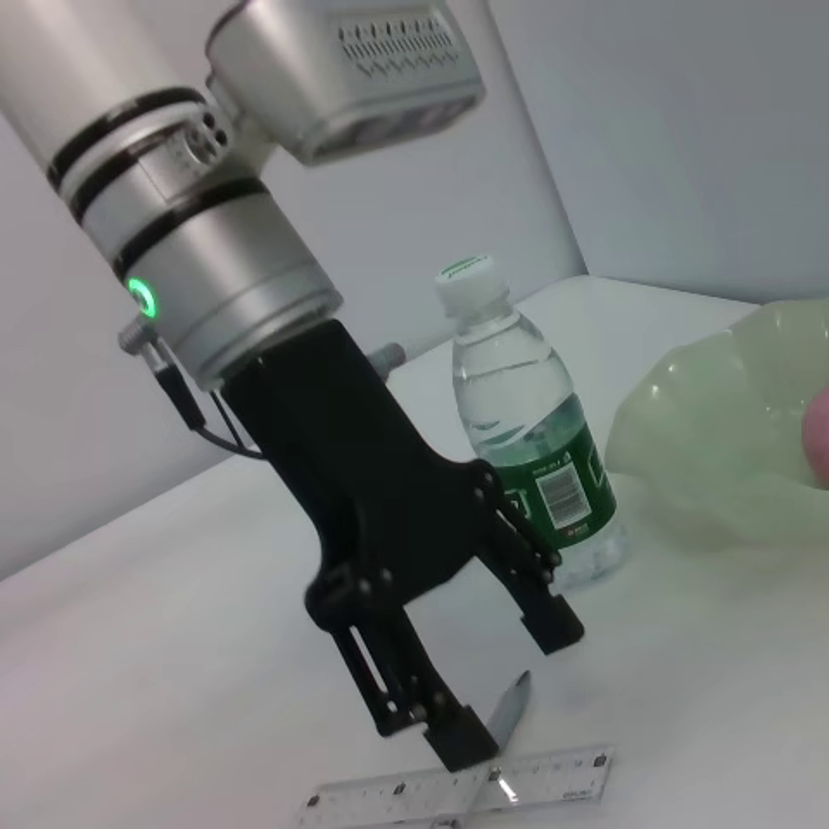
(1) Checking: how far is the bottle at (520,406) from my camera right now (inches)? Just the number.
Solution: 20.0
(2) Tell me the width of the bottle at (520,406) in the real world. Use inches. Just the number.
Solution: 2.3
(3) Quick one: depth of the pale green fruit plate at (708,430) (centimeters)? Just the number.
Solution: 61.1
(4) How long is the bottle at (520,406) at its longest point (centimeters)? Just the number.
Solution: 17.8
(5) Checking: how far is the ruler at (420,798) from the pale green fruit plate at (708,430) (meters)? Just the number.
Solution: 0.267
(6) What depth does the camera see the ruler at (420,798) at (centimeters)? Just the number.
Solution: 45.1
